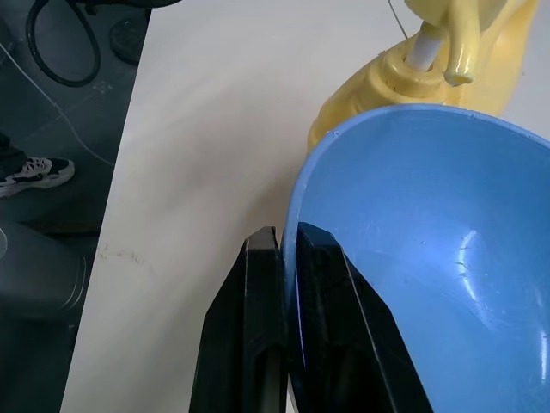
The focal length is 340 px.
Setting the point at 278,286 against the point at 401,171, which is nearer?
the point at 278,286

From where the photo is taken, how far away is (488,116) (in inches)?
5.08

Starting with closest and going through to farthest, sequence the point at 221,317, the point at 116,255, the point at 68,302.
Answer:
the point at 221,317
the point at 116,255
the point at 68,302

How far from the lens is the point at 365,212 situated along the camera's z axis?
0.144 m

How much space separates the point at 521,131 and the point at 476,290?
69mm

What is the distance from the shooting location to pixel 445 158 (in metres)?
0.140

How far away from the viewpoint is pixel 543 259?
138 millimetres

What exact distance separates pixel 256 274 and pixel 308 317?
1.4 centimetres

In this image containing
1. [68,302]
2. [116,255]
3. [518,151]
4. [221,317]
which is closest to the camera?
[221,317]

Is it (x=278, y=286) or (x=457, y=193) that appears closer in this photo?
(x=278, y=286)

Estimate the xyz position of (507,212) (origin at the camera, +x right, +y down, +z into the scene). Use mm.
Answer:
(102, 3, 144)

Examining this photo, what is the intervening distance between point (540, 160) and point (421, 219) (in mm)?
49

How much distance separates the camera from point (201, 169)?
0.288 meters

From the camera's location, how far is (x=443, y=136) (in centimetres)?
13.3

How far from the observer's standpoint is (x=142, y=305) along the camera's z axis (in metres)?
0.232

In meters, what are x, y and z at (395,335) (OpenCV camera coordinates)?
(0.023, 0.024, 0.063)

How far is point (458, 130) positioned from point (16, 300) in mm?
408

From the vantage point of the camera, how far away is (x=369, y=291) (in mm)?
69

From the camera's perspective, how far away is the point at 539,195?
136 millimetres

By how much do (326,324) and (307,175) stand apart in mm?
42

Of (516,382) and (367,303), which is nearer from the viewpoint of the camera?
(367,303)

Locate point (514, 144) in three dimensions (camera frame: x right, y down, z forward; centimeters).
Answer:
(9.6, -2.4, 13.1)
